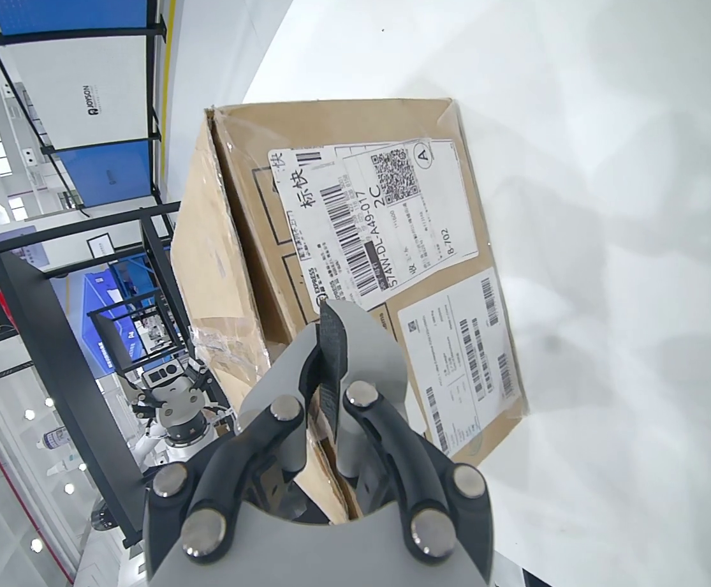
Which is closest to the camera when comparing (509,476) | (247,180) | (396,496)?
(396,496)

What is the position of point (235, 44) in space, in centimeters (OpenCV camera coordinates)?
(-61.2, -126.3, 151.0)

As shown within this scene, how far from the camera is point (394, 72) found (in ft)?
0.77

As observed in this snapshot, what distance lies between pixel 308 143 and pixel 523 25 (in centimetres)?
13.5

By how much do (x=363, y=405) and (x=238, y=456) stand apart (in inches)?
1.25

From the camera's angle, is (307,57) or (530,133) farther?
(307,57)

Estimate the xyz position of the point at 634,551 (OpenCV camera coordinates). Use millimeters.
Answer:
(203, 185, 208)

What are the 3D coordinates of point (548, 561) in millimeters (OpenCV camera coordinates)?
(181, 250, 274)

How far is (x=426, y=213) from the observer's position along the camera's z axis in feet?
0.62

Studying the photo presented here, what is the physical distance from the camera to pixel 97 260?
3.069 ft

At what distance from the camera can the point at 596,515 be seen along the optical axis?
0.23 m

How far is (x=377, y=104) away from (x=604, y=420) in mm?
242

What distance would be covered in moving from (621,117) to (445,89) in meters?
0.11

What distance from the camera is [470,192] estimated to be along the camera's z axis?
21.3cm

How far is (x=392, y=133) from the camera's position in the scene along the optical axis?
6.96 inches

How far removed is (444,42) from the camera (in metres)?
0.20

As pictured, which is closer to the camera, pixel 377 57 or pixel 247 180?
pixel 247 180

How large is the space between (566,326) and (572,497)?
0.15 m

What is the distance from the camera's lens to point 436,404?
191 millimetres

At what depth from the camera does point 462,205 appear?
0.684 ft

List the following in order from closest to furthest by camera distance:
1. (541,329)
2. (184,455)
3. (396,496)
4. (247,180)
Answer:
(396,496) < (247,180) < (541,329) < (184,455)

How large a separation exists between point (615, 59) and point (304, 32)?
26.6cm
